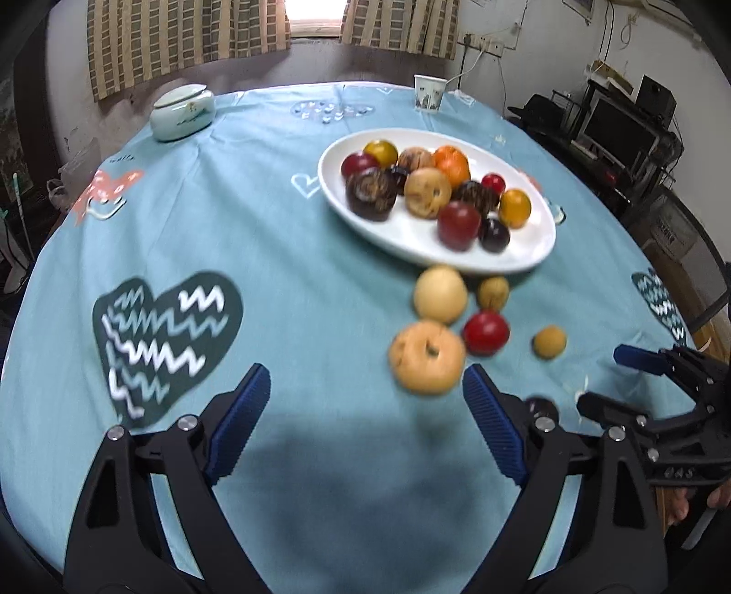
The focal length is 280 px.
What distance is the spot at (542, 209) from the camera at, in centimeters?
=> 26.5 centimeters.
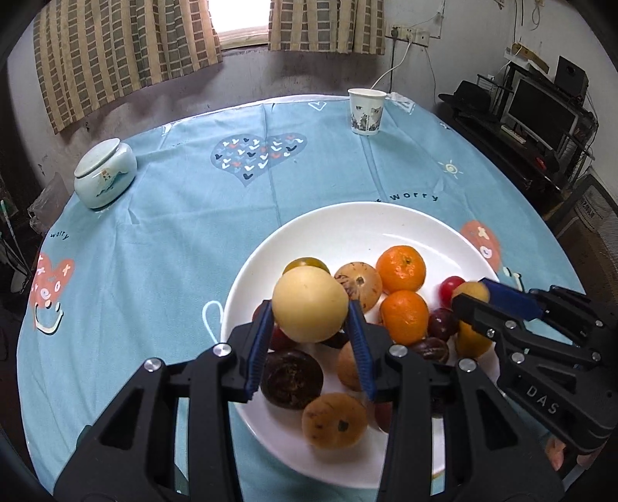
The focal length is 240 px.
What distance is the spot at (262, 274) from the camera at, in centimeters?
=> 19.8 centimeters.
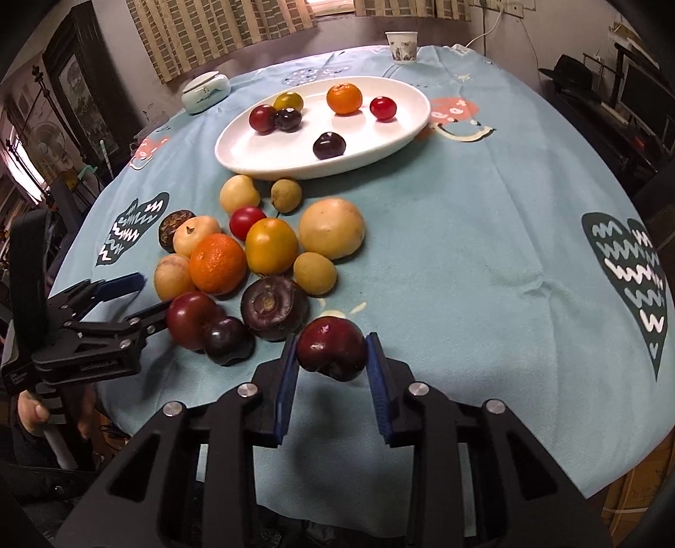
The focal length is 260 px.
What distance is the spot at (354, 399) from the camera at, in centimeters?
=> 12.6 centimeters.
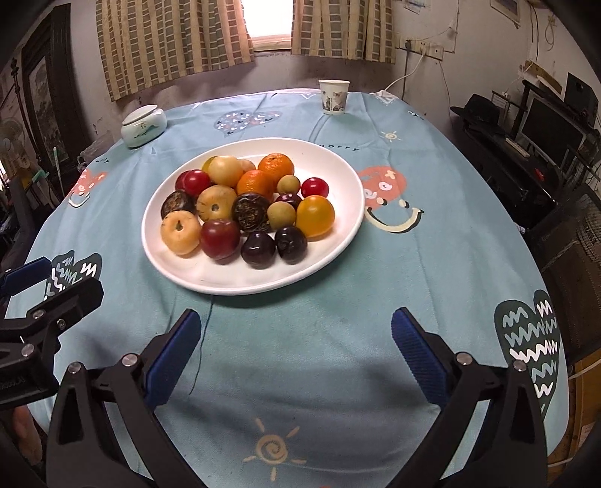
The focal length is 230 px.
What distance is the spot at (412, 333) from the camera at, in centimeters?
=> 8.8 centimeters.
